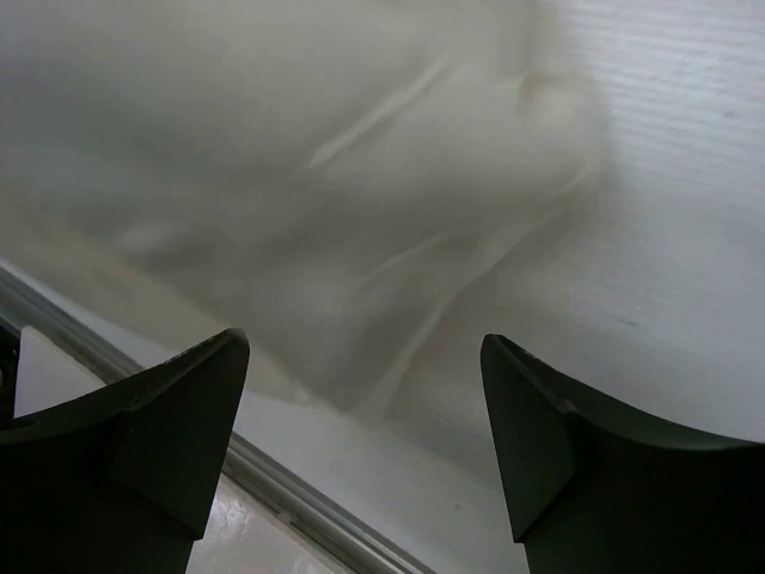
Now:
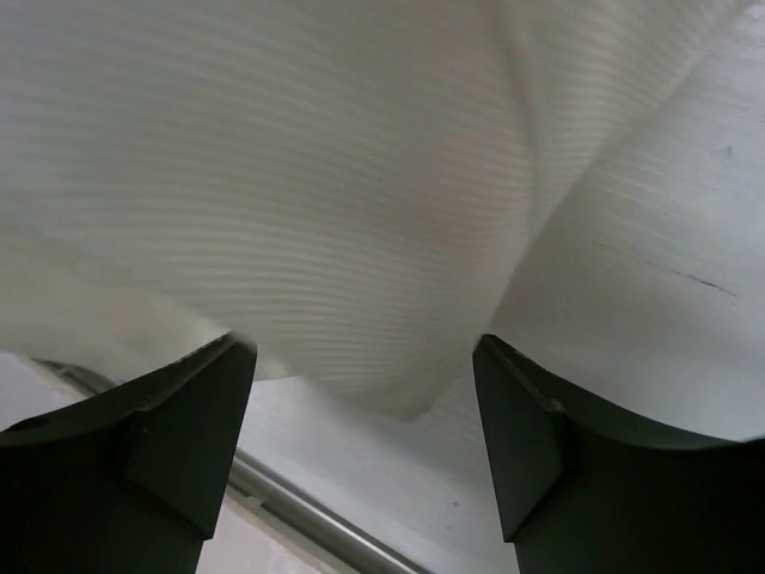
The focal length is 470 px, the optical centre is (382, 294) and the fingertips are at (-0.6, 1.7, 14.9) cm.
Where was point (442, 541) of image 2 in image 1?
[444, 542]
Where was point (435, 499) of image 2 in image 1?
[440, 503]
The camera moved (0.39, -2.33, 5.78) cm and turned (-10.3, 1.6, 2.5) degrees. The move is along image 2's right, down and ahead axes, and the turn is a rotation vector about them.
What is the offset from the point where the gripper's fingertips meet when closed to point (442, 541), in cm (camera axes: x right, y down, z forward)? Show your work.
Match in image 1: (444, 542)
Lens distortion: small
Corrected for the turn = (444, 542) rotated by (10.3, -1.6, -2.5) degrees = (435, 439)
Parallax in y = 439 - 541 = -102 px
Pixels from centre = 439 - 294 = 145 px
Depth = (focal length * move down - pixels from centre * move ahead) / parallax = (470 * (-2.33) - 145 * 5.78) / (-102) = (-1095.1 - 838.1) / (-102) = -1933.2 / (-102) = 19.0 cm
Right of the camera = (x - centre x) * depth / focal length = (442 - 382) * 19.0 / 470 = 2.4 cm
Down from the camera = (y - centre y) * depth / focal length = (541 - 294) * 19.0 / 470 = 10.0 cm
Offset = (right, down, depth) - fingertips = (2.4, 10.0, 19.0) - (-0.6, 1.7, 14.9) = (3.0, 8.3, 4.1) cm
Is that point where the fingertips would close? no
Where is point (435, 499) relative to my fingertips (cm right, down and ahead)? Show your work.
Match in image 1: (440, 503)
Lens distortion: small
Corrected for the turn = (440, 503) rotated by (10.3, -1.6, -2.5) degrees = (430, 406)
Parallax in y = 406 - 499 = -93 px
Pixels from centre = 406 - 294 = 112 px
Depth = (focal length * move down - pixels from centre * move ahead) / parallax = (470 * (-2.33) - 112 * 5.78) / (-93) = (-1095.1 - 647.36) / (-93) = -1742.46 / (-93) = 18.7 cm
Right of the camera = (x - centre x) * depth / focal length = (435 - 382) * 18.7 / 470 = 2.1 cm
Down from the camera = (y - centre y) * depth / focal length = (499 - 294) * 18.7 / 470 = 8.2 cm
Offset = (right, down, depth) - fingertips = (2.1, 8.2, 18.7) - (-0.6, 1.7, 14.9) = (2.7, 6.5, 3.8) cm
Is that point where the fingertips would close? no
